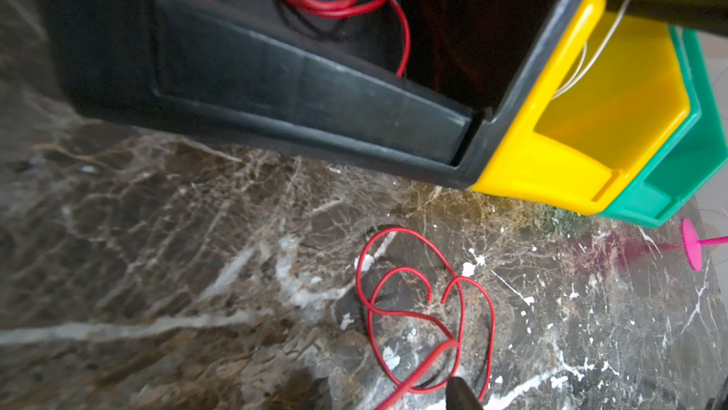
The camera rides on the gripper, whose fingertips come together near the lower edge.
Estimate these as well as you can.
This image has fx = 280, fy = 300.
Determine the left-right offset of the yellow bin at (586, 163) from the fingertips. Right by 10.5 cm.
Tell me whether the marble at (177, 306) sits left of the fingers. Yes.
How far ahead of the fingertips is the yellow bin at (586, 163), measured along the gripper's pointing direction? 8.6 cm.
